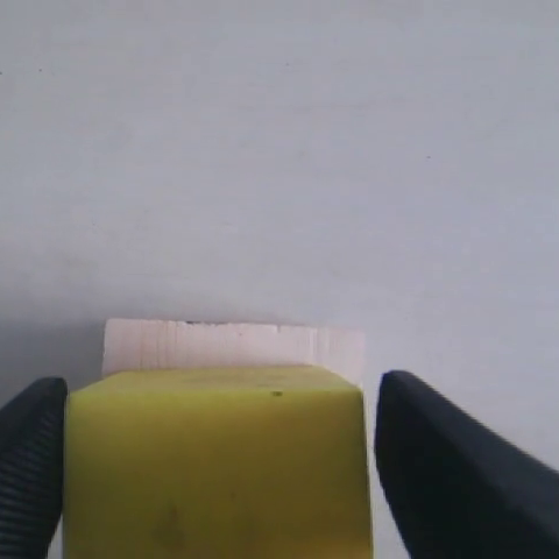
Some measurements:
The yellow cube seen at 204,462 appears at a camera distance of 101 millimeters.
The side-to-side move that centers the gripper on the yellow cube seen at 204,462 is 4 millimeters left.
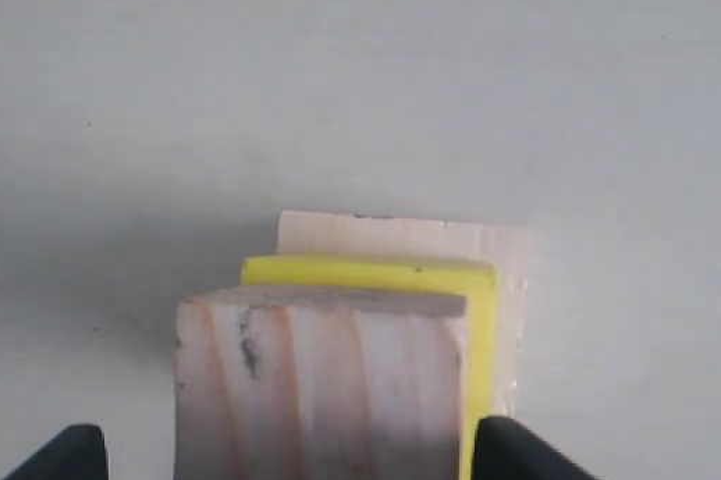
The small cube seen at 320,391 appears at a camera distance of 117 millimeters.
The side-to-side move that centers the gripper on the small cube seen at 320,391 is 5 millimeters right.
